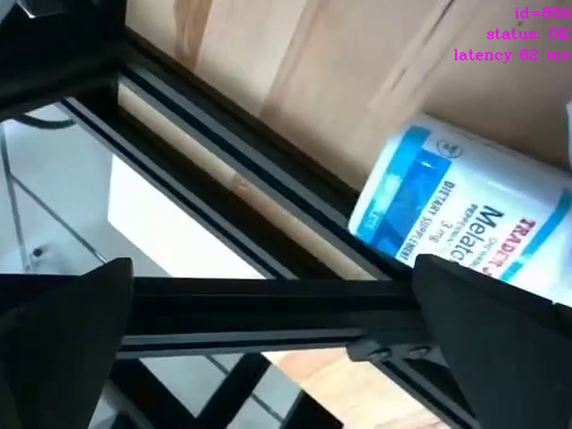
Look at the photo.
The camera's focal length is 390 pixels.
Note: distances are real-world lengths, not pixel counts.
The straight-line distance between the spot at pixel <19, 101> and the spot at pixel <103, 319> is 0.16 metres.
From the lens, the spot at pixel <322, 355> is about 0.29 metres away.
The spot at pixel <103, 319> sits 0.08 metres from the camera.
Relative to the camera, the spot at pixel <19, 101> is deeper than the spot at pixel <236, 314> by 0.06 metres.
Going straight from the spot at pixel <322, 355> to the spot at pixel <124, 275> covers 0.22 metres.
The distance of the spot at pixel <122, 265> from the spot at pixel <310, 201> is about 0.11 metres.
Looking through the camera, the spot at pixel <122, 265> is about 0.10 metres away.
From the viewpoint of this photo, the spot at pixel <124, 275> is 0.10 metres away.
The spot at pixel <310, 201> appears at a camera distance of 0.19 metres.
